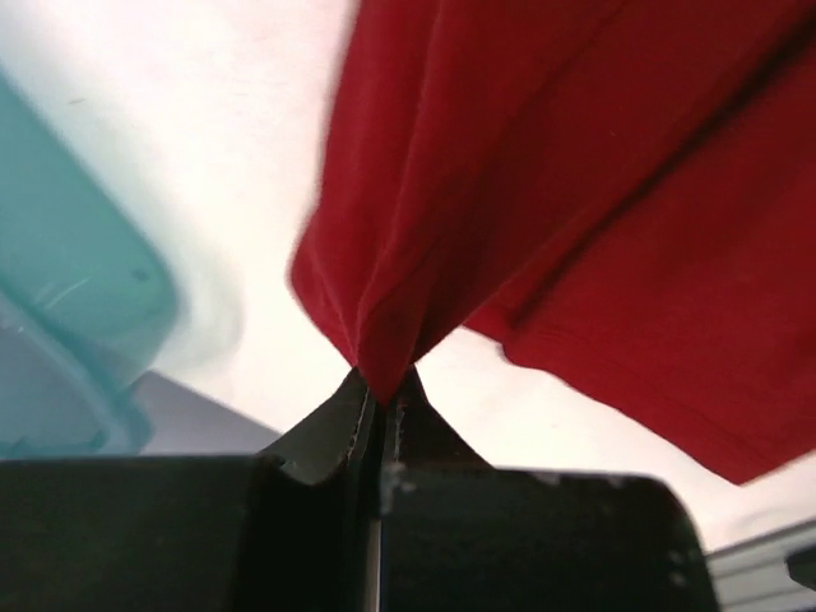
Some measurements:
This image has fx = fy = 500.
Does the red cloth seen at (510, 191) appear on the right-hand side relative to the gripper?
Yes
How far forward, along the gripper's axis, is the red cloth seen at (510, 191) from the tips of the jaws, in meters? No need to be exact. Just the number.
0.04
